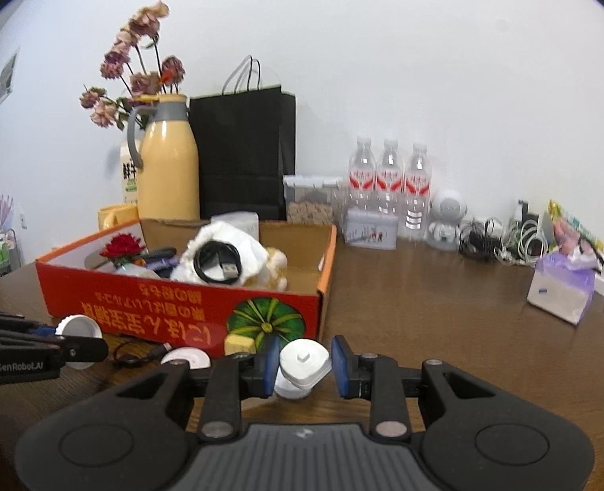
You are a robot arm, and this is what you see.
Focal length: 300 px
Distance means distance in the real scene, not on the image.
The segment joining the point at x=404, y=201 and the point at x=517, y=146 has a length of 341 mm.
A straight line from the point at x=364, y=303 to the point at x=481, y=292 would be 195 mm long.
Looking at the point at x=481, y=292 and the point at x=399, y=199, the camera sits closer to the point at x=481, y=292.
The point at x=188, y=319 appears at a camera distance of 215 mm.
